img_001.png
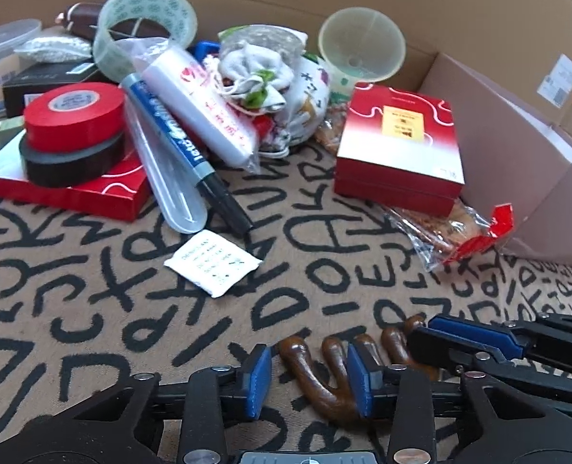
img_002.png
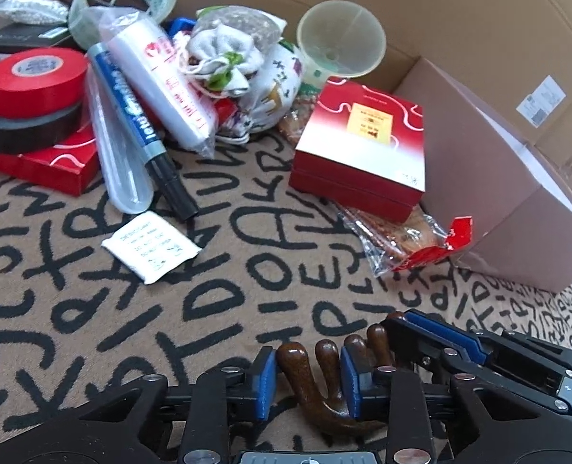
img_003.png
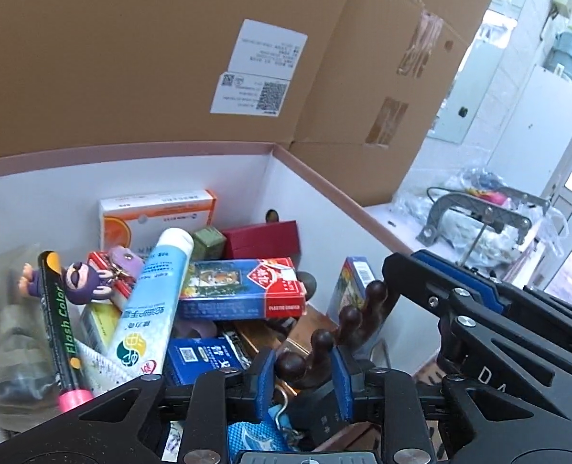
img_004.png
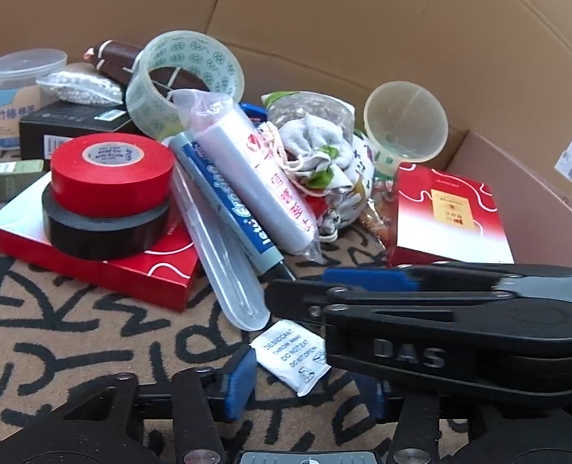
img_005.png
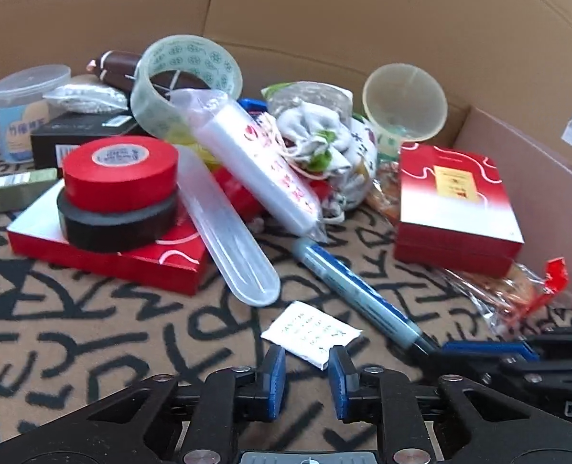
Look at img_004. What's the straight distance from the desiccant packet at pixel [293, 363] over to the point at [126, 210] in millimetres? 115
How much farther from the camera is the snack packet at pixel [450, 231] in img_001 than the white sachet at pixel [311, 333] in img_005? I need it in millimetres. 91
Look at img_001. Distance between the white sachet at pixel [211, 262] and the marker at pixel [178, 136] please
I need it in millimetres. 85
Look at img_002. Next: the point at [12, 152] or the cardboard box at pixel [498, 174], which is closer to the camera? point at [12, 152]
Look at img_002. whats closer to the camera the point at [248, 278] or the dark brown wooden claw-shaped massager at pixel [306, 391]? dark brown wooden claw-shaped massager at pixel [306, 391]
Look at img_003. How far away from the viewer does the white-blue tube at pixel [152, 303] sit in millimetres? 209
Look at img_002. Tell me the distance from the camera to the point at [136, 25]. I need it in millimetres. 181
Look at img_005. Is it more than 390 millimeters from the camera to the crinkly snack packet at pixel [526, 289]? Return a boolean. False
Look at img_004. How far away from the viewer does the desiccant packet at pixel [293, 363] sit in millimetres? 170
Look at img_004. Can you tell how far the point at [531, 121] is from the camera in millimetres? 425
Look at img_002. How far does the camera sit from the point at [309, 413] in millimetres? 147
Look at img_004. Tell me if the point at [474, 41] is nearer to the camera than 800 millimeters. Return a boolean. True
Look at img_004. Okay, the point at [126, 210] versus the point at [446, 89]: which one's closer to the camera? point at [126, 210]
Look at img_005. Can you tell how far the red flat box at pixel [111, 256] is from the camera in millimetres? 184
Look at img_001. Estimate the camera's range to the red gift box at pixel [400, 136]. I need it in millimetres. 288
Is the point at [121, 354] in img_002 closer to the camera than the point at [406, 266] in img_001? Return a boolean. True
